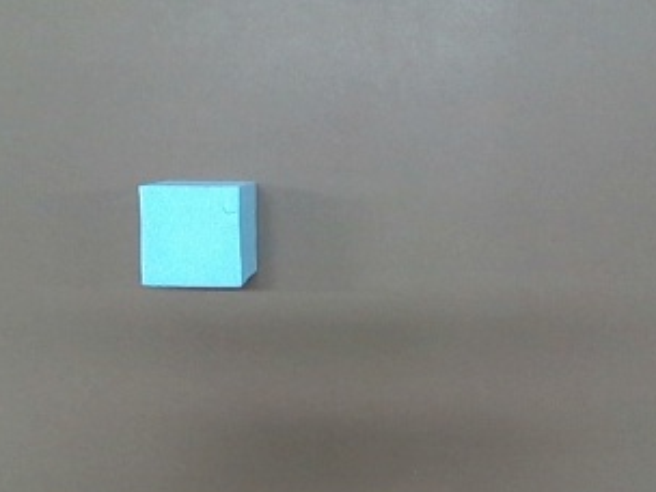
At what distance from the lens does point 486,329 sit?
1.815 feet

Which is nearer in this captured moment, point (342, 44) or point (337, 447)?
point (342, 44)

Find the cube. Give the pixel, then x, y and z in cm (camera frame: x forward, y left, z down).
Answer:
(197,234), at (49.2, 7.5, -0.7)

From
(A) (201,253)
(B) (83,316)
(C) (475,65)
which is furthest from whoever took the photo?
(B) (83,316)

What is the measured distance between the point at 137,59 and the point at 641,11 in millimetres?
317

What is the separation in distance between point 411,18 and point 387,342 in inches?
8.24

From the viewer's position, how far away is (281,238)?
55.4 centimetres

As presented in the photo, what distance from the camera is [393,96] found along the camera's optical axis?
0.534 meters

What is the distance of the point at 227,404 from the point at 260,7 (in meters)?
0.263

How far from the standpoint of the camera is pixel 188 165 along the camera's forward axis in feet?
1.806

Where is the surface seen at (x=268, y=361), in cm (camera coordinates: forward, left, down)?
(56.8, 4.0, 7.9)

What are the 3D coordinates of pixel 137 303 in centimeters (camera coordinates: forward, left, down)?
(56.8, 12.8, 3.9)

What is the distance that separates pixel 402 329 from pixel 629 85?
0.698 feet

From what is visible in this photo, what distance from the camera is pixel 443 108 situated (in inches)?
20.97

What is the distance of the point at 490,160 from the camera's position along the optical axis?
0.536 m

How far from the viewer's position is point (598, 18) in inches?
20.33

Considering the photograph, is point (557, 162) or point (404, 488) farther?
point (404, 488)

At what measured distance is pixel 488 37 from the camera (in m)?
0.523
